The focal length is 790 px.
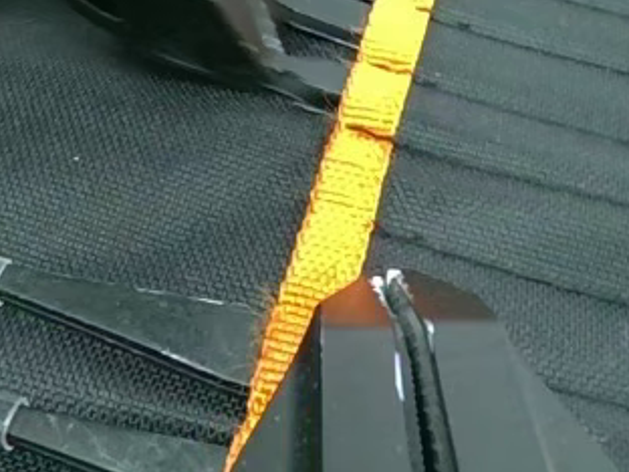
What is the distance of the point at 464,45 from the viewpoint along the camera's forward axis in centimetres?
13.7

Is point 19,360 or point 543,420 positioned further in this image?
point 19,360

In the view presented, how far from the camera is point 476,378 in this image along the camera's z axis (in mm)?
69

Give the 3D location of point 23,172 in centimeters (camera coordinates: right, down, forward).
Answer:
(-4.3, -0.9, 11.8)

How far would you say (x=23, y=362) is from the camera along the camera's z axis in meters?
0.098

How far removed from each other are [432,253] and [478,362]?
1.64 inches

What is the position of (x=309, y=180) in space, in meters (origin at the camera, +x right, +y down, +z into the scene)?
(-0.001, -0.008, 0.116)

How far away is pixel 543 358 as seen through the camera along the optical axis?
0.105m

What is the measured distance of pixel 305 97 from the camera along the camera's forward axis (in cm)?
12.3

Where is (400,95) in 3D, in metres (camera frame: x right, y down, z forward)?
(0.014, -0.022, 0.124)

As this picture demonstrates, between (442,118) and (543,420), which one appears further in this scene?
(442,118)

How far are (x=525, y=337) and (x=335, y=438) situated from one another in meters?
0.051

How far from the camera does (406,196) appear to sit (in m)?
0.115

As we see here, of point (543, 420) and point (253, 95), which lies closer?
point (543, 420)

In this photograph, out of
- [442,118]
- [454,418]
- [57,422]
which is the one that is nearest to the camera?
[454,418]

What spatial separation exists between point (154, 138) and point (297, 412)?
0.064 metres

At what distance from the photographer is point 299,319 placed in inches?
4.12

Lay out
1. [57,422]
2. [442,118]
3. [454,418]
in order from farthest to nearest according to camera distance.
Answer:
1. [442,118]
2. [57,422]
3. [454,418]

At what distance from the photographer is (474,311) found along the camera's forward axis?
0.081 metres

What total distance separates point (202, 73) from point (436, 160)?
0.128 ft

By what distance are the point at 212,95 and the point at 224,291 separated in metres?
0.035

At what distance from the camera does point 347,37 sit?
0.132 m

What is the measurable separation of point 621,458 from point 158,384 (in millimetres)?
58
